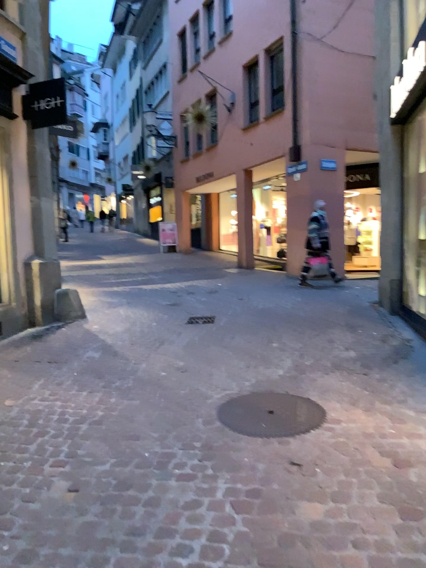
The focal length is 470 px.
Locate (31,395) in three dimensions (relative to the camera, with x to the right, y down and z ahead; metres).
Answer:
(-1.38, 0.89, 3.60)

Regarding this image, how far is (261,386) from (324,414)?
679 mm

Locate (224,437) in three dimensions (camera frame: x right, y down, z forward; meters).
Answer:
(0.07, 0.94, 2.79)

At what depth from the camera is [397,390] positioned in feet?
11.0

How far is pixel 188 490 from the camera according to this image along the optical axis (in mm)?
2256

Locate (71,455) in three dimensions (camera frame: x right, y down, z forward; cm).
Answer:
(-79, 100, 266)

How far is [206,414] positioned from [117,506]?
1047mm

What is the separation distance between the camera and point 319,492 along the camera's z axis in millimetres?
2162

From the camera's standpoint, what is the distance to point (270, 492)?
2195 millimetres

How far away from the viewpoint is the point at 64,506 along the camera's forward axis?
2186mm

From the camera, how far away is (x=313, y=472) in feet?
7.68

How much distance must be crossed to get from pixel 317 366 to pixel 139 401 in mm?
1522

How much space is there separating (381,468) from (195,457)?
37.8 inches

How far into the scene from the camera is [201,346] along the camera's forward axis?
4.63m

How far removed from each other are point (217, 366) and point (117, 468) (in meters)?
1.71

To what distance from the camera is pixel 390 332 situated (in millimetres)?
4930

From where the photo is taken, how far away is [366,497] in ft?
6.90
